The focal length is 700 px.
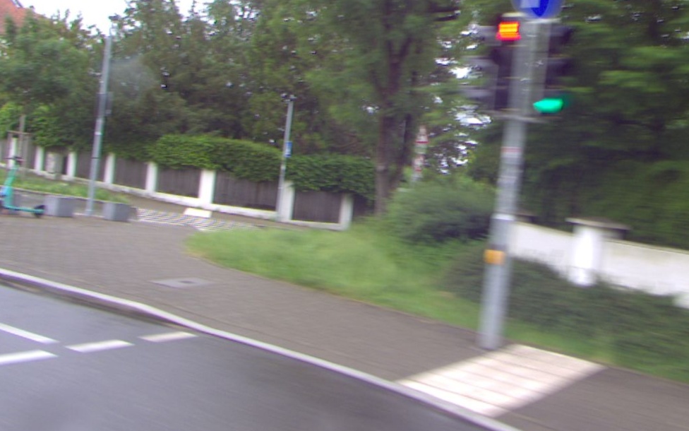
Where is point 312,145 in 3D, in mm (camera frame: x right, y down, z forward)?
(-1275, -2853, 30340)

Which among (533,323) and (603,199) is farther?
(603,199)

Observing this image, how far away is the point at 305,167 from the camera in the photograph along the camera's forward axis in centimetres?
2995

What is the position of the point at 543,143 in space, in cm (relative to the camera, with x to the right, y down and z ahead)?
(263, -92, 896)

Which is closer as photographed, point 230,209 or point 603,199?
point 603,199

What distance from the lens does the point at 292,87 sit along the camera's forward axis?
30290 millimetres

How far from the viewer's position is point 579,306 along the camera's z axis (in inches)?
311

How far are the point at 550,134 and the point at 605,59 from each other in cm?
273

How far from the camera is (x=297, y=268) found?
983 centimetres

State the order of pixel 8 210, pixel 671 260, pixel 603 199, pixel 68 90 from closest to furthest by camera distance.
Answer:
pixel 671 260 → pixel 603 199 → pixel 8 210 → pixel 68 90

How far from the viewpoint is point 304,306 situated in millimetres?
8289

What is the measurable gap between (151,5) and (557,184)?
1047 inches

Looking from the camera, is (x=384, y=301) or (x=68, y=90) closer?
(x=384, y=301)

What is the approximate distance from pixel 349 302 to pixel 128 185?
2563 centimetres

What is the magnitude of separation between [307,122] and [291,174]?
354cm

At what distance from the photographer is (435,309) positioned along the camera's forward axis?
8.57m

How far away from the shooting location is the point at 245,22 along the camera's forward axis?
133ft

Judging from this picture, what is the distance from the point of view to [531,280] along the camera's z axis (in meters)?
9.04

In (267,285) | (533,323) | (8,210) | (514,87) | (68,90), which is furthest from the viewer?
(68,90)

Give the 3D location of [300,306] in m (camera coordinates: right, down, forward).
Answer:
(-0.49, 1.02, 8.36)

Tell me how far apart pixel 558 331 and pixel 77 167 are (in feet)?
102

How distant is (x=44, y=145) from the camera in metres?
35.9

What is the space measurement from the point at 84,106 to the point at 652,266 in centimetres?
2794
